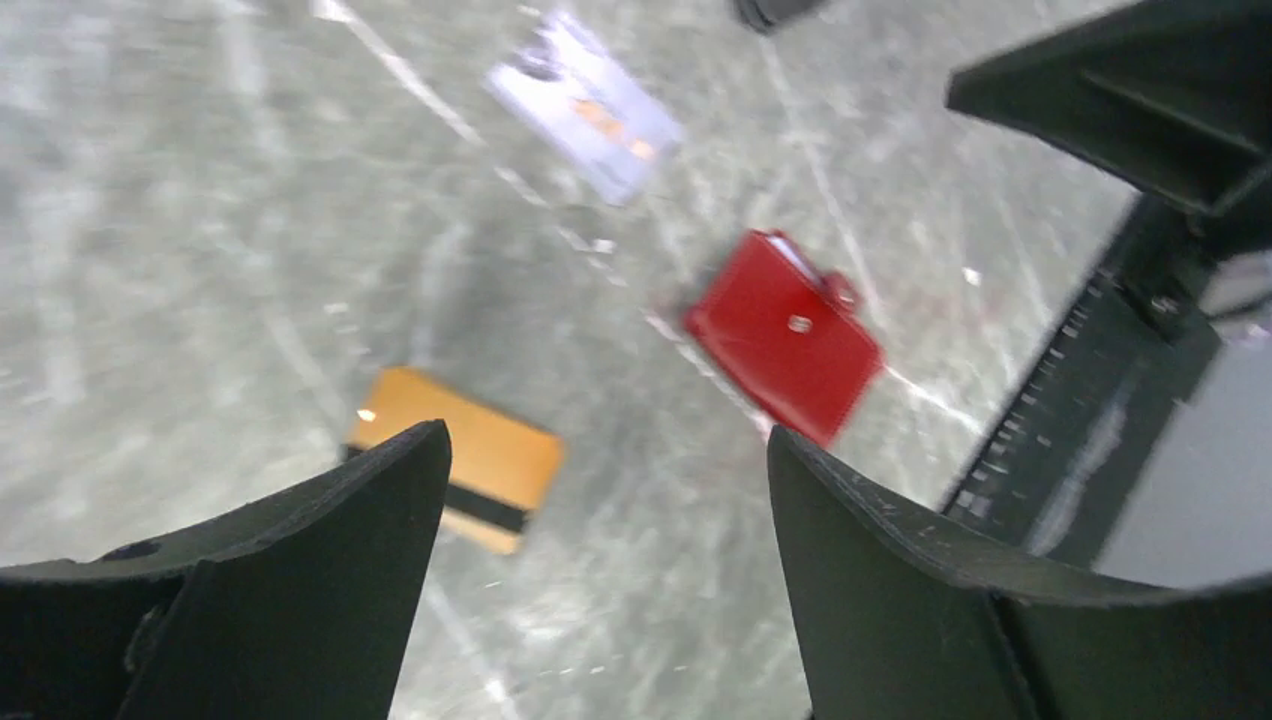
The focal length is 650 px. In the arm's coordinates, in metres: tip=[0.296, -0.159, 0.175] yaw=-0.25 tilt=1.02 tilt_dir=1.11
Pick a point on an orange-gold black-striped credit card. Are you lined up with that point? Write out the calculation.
Orange-gold black-striped credit card: at (506, 456)
Where the gripper would land if lowered vertically: (510, 433)
Error right in the picture: about -0.001 m
Error up in the picture: about -0.011 m
Picture right, in the arm's axes = (cos(yaw), sin(yaw)) = (cos(-0.25), sin(-0.25)) = (0.969, -0.247)
Picture up, in the arm's axes = (-sin(yaw), cos(yaw)) = (0.247, 0.969)
Move = error right * picture right + error up * picture up = -0.001 * (0.969, -0.247) + (-0.011) * (0.247, 0.969) = (-0.004, -0.010) m
Target = tip + move = (0.296, -0.159) + (-0.004, -0.010) = (0.292, -0.169) m
Length of the move = sqrt((-0.004)^2 + (-0.010)^2) = 0.011 m
Lined up (within 0.02 m)? 0.011 < 0.02, so yes
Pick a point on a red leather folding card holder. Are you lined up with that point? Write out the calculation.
Red leather folding card holder: at (779, 330)
Where the gripper would land if lowered vertically: (510, 433)
Error right in the picture: about 0.135 m
Error up in the picture: about 0.055 m
Picture right, in the arm's axes = (cos(yaw), sin(yaw)) = (cos(-0.25), sin(-0.25)) = (0.969, -0.247)
Picture up, in the arm's axes = (-sin(yaw), cos(yaw)) = (0.247, 0.969)
Move = error right * picture right + error up * picture up = 0.135 * (0.969, -0.247) + 0.055 * (0.247, 0.969) = (0.144, 0.020) m
Target = tip + move = (0.296, -0.159) + (0.144, 0.020) = (0.440, -0.139) m
Length of the move = sqrt(0.144^2 + 0.020^2) = 0.145 m
Lined up (within 0.02 m)? 0.145 >= 0.02, so no
